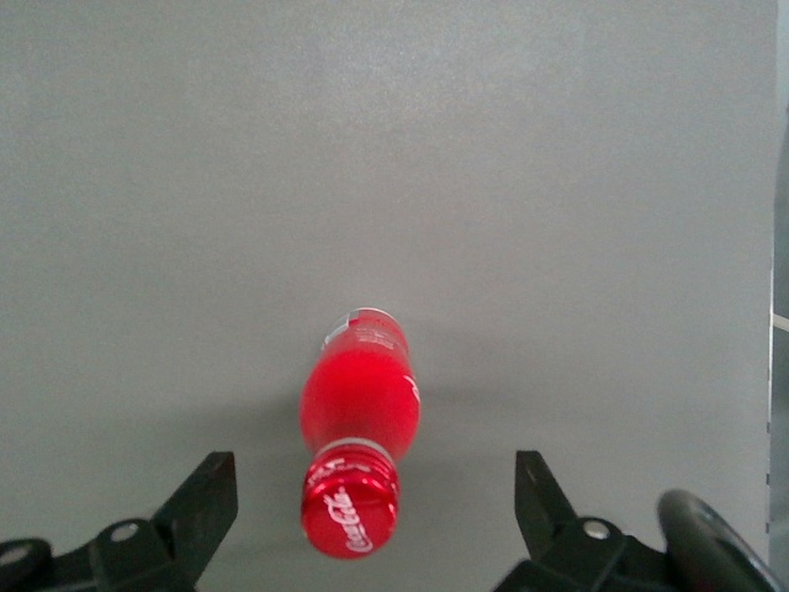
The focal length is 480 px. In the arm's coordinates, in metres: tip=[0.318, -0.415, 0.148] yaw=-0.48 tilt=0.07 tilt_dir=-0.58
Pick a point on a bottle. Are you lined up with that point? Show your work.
Bottle: at (360, 397)
Going straight down, the gripper lands at: (370, 459)
Error right in the picture ≈ -0.003 m
Error up in the picture ≈ 0.012 m
Picture right, in the arm's axes = (cos(yaw), sin(yaw)) = (cos(-0.48), sin(-0.48)) = (0.887, -0.462)
Picture up, in the arm's axes = (-sin(yaw), cos(yaw)) = (0.462, 0.887)
Move = error right × picture right + error up × picture up = -0.003 × (0.887, -0.462) + 0.012 × (0.462, 0.887) = (0.003, 0.012) m
Target = tip + move = (0.318, -0.415) + (0.003, 0.012) = (0.321, -0.403) m
Length of the move = √(0.003² + 0.012²) = 0.012 m
Lined up (within 0.02 m)? 0.012 < 0.02, so yes
